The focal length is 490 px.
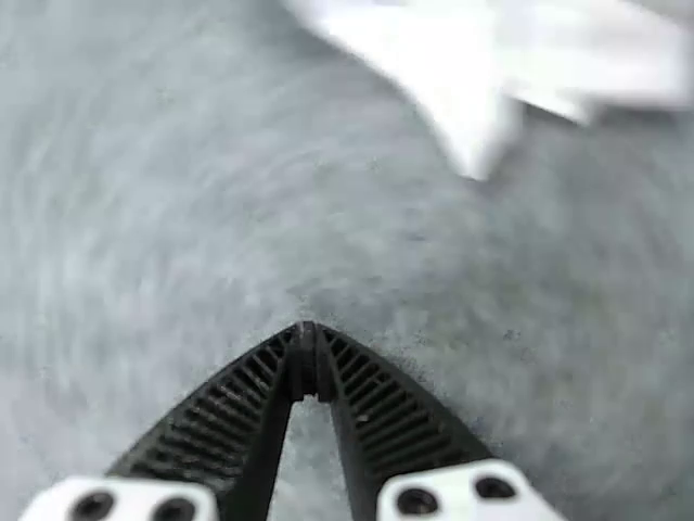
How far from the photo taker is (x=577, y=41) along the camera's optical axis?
0.428 ft

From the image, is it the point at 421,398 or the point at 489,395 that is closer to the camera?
the point at 421,398

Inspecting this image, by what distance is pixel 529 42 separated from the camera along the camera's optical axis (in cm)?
13.0

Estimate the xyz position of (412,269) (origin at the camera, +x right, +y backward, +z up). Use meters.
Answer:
(0.020, -0.125, -0.004)

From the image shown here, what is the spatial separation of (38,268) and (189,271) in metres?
0.037

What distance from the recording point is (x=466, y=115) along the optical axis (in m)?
0.128

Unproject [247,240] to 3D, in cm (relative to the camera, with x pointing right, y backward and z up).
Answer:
(-2.2, -12.4, 0.4)

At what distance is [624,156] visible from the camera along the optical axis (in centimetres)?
12.9

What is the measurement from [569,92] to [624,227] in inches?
1.48

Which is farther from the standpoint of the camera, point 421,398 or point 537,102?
point 537,102

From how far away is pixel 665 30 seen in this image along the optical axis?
0.432 feet

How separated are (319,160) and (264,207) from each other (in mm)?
18

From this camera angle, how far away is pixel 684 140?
13.0 cm

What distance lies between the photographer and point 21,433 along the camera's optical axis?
0.123m

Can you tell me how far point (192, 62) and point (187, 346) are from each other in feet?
0.233

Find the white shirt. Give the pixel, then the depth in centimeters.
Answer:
(489, 54), 12.9 centimeters

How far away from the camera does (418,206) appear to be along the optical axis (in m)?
0.126
